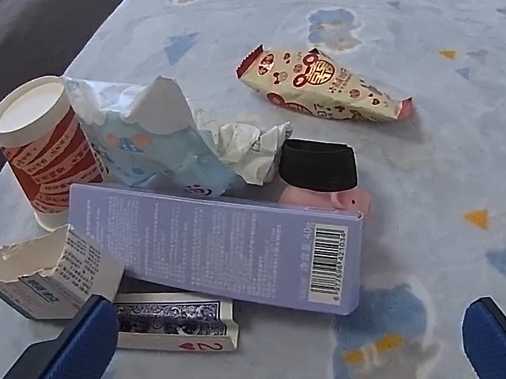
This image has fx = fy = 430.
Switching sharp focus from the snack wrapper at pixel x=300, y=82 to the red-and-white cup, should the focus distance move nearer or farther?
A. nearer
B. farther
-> A.
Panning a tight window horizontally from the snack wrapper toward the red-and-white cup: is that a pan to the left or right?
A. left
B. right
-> A.
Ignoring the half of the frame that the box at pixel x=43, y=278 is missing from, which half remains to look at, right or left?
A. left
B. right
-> A.
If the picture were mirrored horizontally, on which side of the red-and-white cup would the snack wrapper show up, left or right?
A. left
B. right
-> A.
